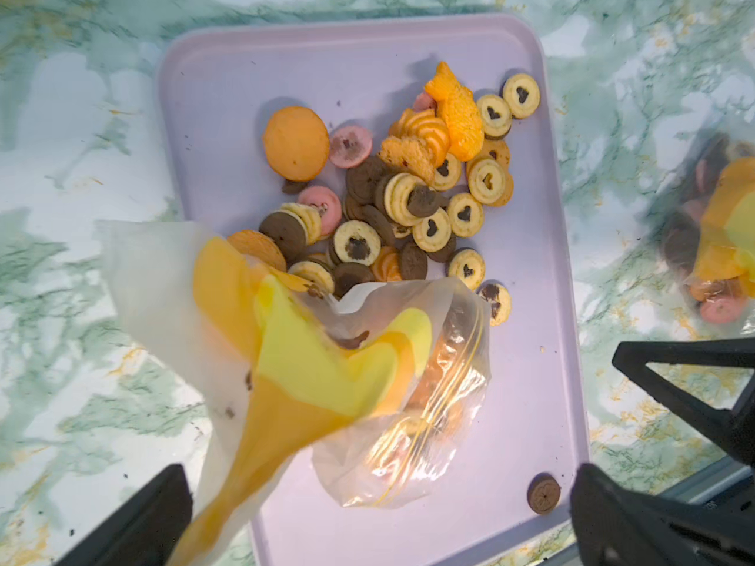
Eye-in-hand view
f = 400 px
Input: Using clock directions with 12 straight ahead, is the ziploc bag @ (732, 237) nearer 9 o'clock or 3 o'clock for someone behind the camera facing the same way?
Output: 3 o'clock
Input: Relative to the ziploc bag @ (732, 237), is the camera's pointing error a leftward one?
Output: yes
